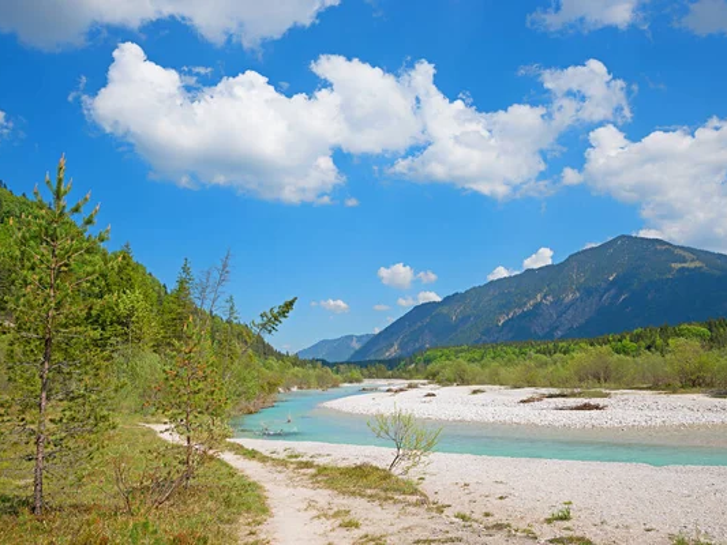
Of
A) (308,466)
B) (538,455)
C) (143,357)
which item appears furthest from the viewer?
(143,357)

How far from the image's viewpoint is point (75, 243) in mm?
14175

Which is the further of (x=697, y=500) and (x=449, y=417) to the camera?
(x=449, y=417)

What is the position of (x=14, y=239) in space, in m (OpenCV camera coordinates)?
(-9.58, -0.92, 13.71)

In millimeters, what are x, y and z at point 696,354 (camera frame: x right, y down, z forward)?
(54375, 13490, 78083)

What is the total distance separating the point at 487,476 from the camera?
894 inches

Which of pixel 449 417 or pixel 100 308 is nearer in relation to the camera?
pixel 100 308

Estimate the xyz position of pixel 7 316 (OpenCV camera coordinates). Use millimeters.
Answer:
(-10862, 1358, 15248)

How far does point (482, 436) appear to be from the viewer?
41.9 metres

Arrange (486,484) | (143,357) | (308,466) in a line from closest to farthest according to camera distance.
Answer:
(486,484), (308,466), (143,357)

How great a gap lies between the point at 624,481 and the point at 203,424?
17414mm

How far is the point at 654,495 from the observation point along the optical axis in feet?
58.1

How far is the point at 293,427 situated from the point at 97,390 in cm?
4157

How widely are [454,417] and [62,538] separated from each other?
51.6 meters

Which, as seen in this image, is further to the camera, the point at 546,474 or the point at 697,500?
the point at 546,474

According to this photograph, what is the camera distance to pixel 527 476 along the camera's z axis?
22.5m

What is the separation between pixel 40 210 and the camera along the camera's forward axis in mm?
13879

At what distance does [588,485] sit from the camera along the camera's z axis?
65.1 ft

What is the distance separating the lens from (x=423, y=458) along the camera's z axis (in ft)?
91.5

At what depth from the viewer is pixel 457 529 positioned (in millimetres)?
13123

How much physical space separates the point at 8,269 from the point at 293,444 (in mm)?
27344

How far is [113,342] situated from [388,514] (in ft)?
35.3

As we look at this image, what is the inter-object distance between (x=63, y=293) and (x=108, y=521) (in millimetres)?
6086
